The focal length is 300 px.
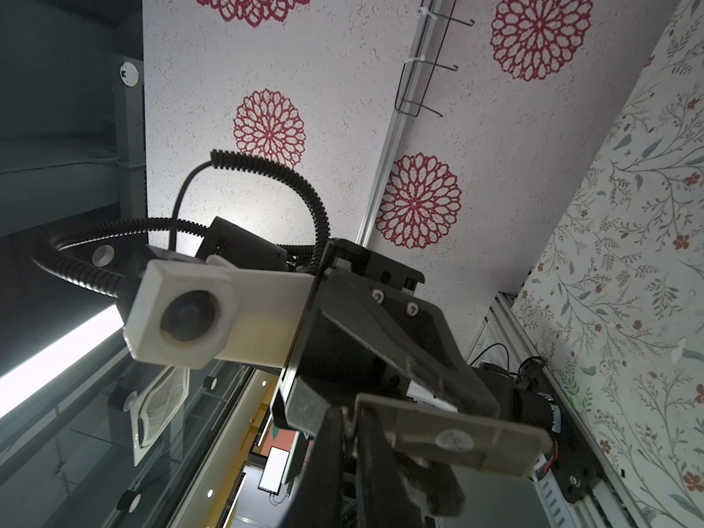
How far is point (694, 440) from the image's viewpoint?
295 mm

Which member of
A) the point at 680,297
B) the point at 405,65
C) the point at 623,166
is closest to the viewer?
the point at 680,297

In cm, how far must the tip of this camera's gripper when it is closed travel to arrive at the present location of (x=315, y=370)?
6.6

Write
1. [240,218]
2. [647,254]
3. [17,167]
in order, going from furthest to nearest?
[17,167], [240,218], [647,254]

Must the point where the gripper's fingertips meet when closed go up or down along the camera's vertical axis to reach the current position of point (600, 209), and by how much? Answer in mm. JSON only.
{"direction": "up", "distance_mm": 133}

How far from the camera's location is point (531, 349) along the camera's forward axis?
0.565m

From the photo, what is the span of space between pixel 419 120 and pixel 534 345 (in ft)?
1.567

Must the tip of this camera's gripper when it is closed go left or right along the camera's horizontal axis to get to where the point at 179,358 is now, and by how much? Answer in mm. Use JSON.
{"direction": "left", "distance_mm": 64}

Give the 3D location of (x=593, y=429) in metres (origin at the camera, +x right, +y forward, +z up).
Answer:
(0.325, 0.402, -0.208)

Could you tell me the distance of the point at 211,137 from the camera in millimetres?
688

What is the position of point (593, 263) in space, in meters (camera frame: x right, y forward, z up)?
(0.389, 0.476, 0.001)

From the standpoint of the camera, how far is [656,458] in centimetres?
32.3

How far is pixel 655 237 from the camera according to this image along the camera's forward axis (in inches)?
15.22

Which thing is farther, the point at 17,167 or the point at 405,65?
the point at 17,167

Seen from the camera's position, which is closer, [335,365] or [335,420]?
[335,420]

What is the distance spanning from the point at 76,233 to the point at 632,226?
61.9 cm

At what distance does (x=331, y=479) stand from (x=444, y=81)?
67.6cm

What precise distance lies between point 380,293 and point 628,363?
42.5cm

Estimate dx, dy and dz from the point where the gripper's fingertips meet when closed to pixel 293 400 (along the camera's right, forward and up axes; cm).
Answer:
(-2.8, 5.4, -1.6)

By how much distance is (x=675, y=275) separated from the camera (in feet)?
1.152

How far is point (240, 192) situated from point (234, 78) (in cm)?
23.2

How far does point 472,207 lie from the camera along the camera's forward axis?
0.675 meters

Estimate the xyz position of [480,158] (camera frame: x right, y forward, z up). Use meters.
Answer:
(0.277, 0.632, 0.213)

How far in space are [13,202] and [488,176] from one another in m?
2.636

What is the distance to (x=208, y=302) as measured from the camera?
0.382 ft

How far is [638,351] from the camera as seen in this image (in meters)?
0.371

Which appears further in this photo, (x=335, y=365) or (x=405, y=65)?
(x=405, y=65)
